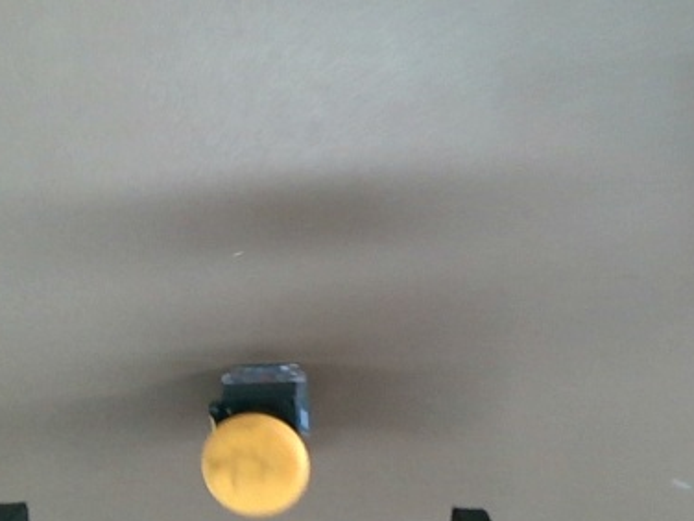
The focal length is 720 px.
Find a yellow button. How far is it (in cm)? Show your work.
Pixel: (255, 462)
Edges: (202, 464), (309, 464)
Size in the image = 309 − 202 = 107 px
True size ≈ 3.9 cm
Depth = focal length × true size ÷ size in the image = 720 × 3.9 ÷ 107 = 26.2 cm
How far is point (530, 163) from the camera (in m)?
0.311
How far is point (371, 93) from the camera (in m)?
0.308
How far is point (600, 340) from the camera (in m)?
0.325
